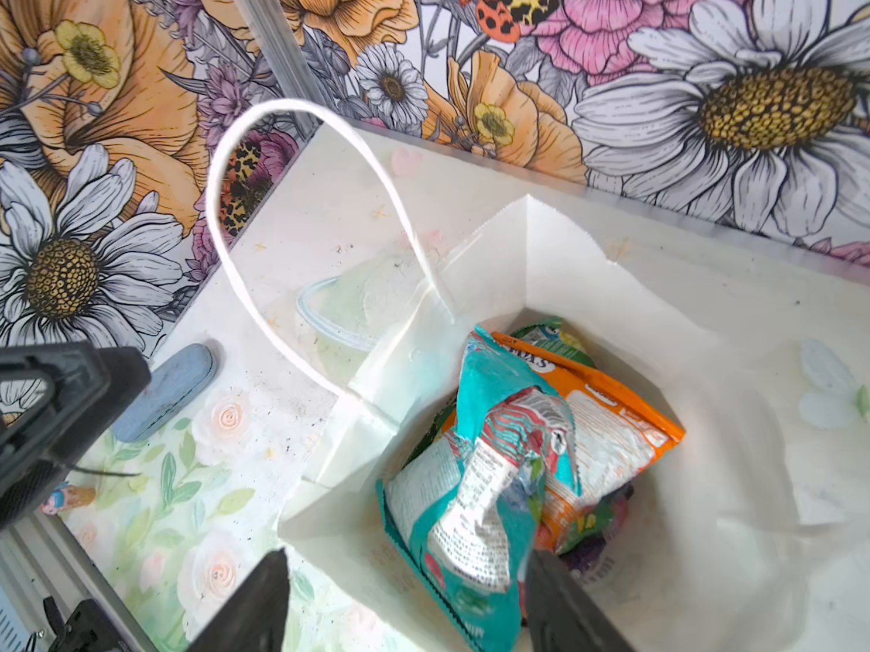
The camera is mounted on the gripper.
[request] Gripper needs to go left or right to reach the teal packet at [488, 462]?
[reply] Right.
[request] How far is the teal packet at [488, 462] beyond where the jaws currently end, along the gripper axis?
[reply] 7.6 centimetres.
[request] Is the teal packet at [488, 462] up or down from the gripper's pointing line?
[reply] Down.
